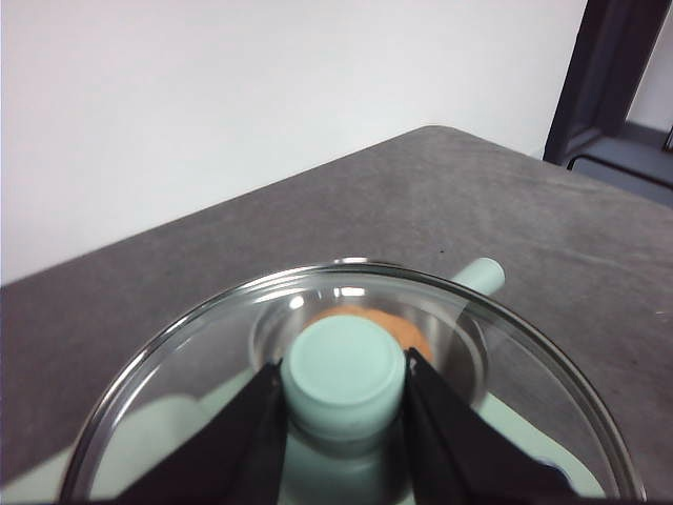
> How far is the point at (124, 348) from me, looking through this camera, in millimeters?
Around 472 millimeters
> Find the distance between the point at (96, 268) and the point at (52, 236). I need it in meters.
Around 0.060 meters
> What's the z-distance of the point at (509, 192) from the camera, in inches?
Around 30.4 inches
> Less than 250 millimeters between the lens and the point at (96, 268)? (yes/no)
No
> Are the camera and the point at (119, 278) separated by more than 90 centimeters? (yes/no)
No
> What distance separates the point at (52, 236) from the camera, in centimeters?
Around 55.6 centimeters
